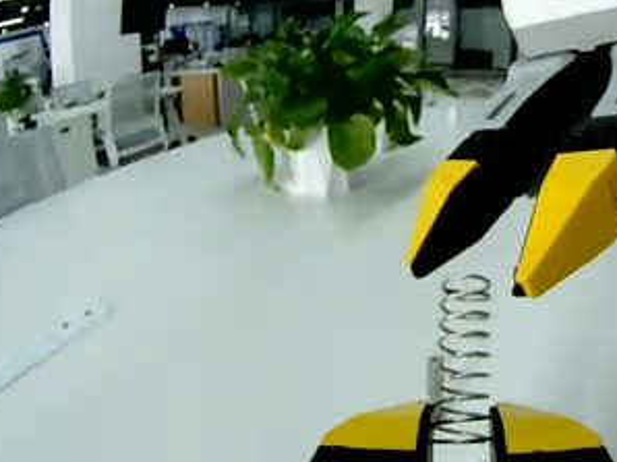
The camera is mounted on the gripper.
d(the spot at pixel (226,349), the spot at pixel (324,309)) (cm): 11
the spot at pixel (270,270) distance to camera (cm): 54
z offset the spot at pixel (605,266) from the spot at pixel (537,276) (cm): 34
the spot at pixel (226,349) z distance from camera (cm): 41
viewer distance to the spot at pixel (259,417) (cm): 33
depth reading for the spot at pixel (177,427) (cm): 32
distance camera to the spot at pixel (324,309) (cm): 45
